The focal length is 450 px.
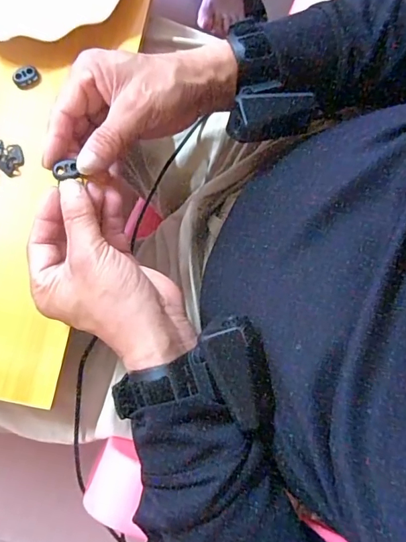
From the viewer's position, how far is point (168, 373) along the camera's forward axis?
28.2 cm

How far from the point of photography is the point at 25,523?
0.809 meters

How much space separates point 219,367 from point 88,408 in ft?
0.503

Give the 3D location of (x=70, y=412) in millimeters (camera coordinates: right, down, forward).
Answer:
(-113, 120, 385)

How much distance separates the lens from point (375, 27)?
352mm

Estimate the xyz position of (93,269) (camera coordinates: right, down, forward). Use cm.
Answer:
(-6.9, -0.1, 28.2)

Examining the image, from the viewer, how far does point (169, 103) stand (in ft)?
1.041

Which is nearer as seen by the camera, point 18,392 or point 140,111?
point 140,111

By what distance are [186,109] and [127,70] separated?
0.053 metres

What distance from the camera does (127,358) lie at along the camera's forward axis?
0.287 metres

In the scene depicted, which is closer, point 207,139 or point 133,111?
point 133,111

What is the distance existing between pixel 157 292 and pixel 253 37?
0.209 metres

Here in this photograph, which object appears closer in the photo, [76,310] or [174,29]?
[76,310]

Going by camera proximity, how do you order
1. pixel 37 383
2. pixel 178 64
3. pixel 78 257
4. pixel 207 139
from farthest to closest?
pixel 207 139, pixel 37 383, pixel 178 64, pixel 78 257

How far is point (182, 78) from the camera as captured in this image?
316 millimetres

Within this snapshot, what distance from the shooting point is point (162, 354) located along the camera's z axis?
28.2 cm

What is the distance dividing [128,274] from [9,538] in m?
0.736

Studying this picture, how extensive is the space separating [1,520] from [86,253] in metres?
0.738

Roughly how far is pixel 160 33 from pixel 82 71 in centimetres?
16.7

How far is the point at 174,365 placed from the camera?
0.938 ft

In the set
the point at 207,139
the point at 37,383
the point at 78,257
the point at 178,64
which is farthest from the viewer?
the point at 207,139

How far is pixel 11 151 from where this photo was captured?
362 mm

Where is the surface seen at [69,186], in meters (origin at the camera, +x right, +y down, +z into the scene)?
(-0.095, -0.060, 0.313)
